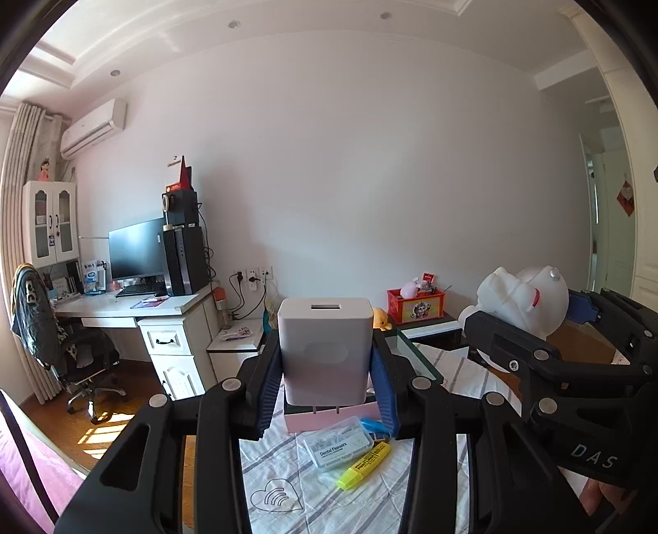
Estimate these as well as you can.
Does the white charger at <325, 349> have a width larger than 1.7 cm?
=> Yes
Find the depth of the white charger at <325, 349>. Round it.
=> 10 cm
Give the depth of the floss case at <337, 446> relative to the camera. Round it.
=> 29 cm
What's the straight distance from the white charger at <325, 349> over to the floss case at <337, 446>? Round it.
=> 28 cm
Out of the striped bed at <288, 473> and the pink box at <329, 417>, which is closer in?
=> The striped bed
